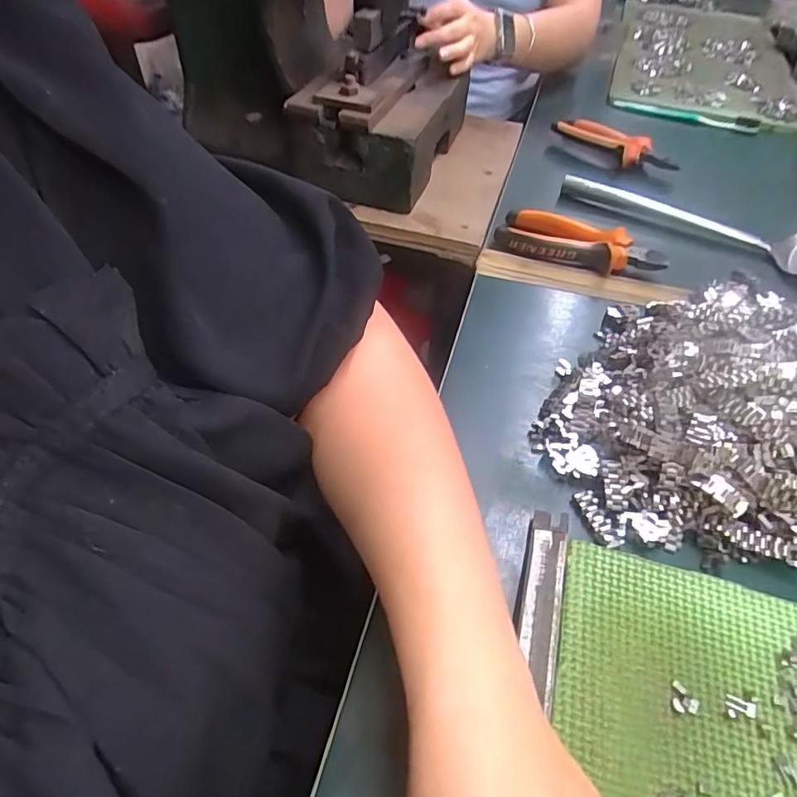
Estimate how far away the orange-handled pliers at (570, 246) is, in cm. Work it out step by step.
Opposite edges: (497, 227), (667, 263)
Real size across the line of sight ≈ 16.0 cm
Size in the image = √((667 − 497)² + (263 − 227)²) = 174 px
Focal length ≈ 540 px
Depth = focal length × real size / size in the image = 540 × 16.0 / 174 = 49.7 cm
